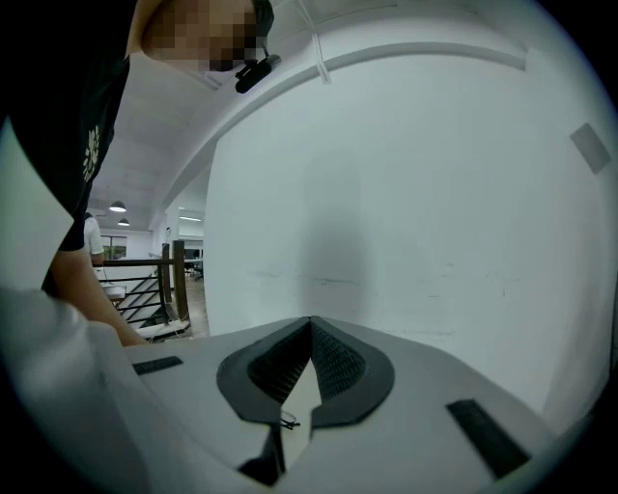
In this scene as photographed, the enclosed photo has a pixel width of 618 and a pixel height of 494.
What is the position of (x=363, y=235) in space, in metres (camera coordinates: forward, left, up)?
(0.425, -0.154, 0.029)

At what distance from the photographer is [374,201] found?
41.1 cm

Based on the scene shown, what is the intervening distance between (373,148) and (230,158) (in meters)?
0.900

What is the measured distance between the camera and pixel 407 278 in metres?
0.362

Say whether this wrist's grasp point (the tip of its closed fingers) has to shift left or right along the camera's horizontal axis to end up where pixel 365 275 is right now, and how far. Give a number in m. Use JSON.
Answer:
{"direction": "right", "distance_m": 0.166}

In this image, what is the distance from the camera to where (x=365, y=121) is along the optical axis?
1.367 feet

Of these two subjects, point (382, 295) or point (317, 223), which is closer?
point (382, 295)

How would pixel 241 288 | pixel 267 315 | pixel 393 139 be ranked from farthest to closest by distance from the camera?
pixel 241 288 > pixel 267 315 > pixel 393 139

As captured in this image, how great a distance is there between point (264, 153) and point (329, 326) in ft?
2.651

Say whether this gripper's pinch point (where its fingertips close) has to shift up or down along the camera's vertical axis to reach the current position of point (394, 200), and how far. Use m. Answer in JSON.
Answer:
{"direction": "up", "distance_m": 0.185}

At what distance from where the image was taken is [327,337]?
0.283ft

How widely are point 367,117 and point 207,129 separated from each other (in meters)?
1.602

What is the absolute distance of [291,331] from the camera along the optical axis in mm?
92

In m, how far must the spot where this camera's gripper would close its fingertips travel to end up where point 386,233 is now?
0.372

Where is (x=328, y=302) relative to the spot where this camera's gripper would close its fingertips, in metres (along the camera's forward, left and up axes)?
(0.365, -0.062, -0.140)

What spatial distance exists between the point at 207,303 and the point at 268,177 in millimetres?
1028

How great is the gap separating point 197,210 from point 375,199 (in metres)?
5.111

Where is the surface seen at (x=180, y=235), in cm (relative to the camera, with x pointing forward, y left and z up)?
(353.8, 402.5, 29.0)

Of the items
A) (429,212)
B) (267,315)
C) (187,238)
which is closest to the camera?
(429,212)

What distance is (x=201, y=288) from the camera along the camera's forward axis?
368.8 cm

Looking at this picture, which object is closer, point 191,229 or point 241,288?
point 241,288

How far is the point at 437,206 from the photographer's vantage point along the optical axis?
32.3cm

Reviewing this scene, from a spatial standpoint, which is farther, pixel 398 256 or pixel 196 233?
pixel 196 233

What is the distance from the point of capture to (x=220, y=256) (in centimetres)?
81.2

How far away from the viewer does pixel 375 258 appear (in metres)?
0.407

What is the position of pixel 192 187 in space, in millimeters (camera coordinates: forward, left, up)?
(3043, 3139, 1518)

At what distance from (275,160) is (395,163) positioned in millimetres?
504
